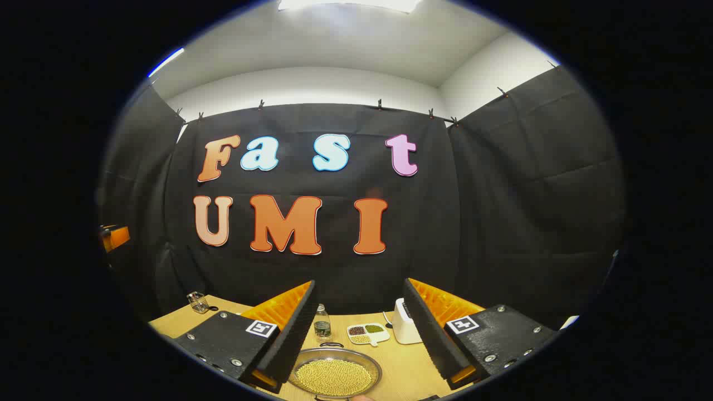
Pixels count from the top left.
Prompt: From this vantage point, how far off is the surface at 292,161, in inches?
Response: 31.7

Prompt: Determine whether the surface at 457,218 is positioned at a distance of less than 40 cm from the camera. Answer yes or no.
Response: no

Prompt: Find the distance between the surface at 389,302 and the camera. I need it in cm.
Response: 77.4

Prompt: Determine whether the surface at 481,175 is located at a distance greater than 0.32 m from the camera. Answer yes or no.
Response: yes

